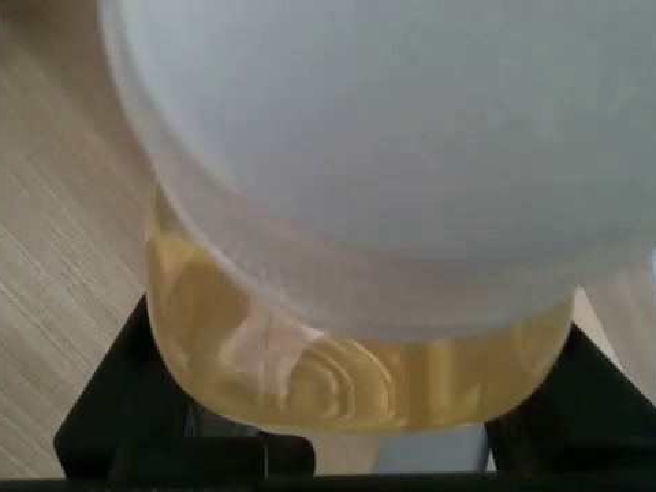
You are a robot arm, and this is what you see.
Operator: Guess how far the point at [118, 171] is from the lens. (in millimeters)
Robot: 362 millimeters from the camera.
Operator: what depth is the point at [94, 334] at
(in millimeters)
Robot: Around 323 millimeters.
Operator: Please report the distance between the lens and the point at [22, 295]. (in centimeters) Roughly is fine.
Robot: Around 29 centimeters.
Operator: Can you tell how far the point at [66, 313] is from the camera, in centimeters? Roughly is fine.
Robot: Maybe 31 centimeters.
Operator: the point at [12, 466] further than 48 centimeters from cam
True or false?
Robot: false
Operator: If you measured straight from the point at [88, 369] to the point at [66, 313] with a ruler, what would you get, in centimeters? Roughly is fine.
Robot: I'd say 4 centimeters.
